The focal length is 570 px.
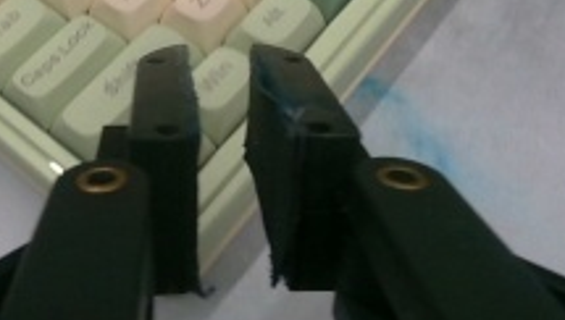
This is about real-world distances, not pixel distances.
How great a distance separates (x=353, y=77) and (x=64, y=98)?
79mm

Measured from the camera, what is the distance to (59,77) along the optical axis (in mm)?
137

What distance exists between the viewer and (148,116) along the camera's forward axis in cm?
8.5

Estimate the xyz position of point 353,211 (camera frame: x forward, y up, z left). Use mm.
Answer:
(83, -7, -9)

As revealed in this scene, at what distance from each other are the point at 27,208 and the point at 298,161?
0.10 metres

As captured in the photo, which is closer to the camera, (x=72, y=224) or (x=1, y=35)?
(x=72, y=224)

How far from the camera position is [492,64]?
0.18m

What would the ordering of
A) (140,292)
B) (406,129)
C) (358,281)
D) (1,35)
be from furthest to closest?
(406,129), (1,35), (358,281), (140,292)

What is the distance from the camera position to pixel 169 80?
9.8 centimetres

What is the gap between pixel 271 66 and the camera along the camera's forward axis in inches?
4.08

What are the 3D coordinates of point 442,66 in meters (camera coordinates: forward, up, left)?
(0.175, 0.028, -0.046)

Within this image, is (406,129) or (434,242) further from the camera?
(406,129)

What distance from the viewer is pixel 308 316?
0.14 meters

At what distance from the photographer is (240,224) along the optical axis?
5.86 inches

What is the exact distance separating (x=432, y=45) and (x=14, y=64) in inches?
4.77

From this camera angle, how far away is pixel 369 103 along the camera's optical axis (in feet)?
0.56

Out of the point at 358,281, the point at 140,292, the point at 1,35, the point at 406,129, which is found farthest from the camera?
the point at 406,129

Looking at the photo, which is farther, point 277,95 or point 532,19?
point 532,19

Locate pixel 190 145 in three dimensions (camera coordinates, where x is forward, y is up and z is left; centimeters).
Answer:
(8.1, 0.2, 1.3)

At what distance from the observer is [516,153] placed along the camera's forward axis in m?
0.16

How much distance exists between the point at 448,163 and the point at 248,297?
0.211ft

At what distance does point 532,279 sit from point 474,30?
13.0 centimetres

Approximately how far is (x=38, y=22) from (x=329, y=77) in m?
0.08
